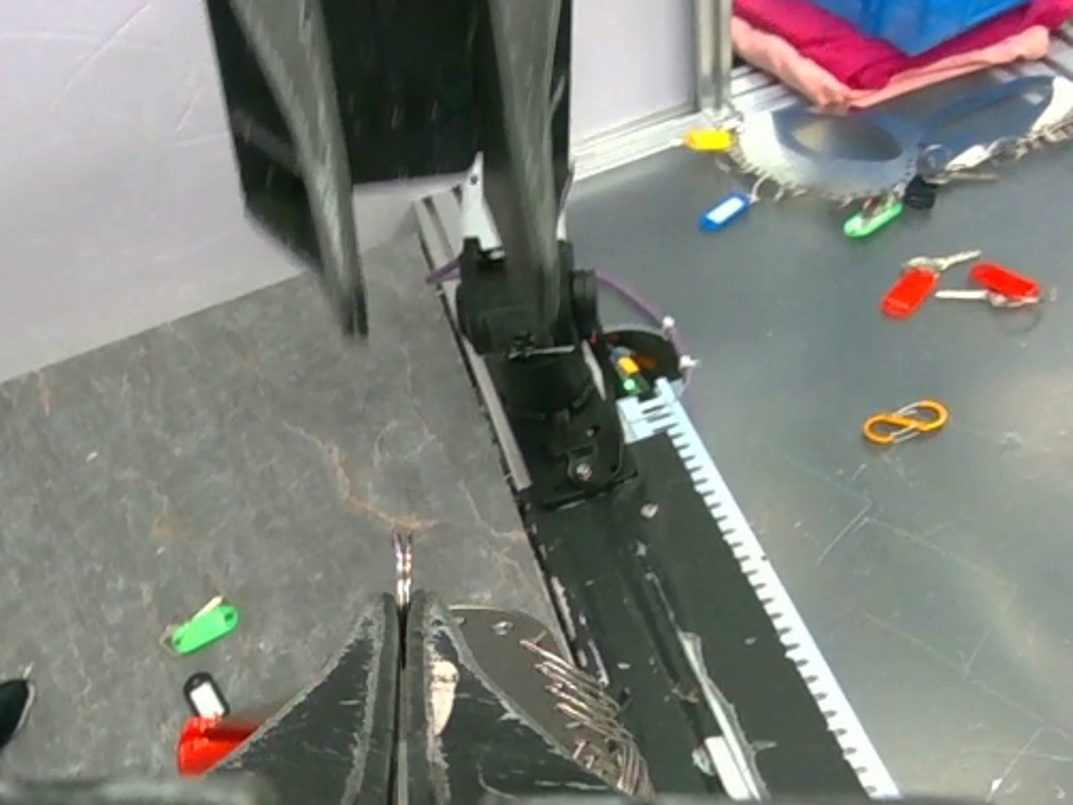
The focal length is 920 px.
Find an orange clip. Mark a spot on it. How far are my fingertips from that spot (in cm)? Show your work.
Where the fingertips would meet: pixel (402, 614), depth: about 14.9 cm
Orange clip: pixel (916, 420), depth: about 58.8 cm
Forward = object depth - fingertip depth = 58.8 - 14.9 = 43.9 cm
Right of the fingertips: about 32.5 cm
Down from the fingertips: about -6.9 cm
Straight-line distance = sqrt(forward^2 + right^2 + down^2) = sqrt(43.9^2 + 32.5^2 + (-6.9)^2) = 55.1 cm
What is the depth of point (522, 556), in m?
0.612
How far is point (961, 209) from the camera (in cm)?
69.3
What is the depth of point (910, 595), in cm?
52.0
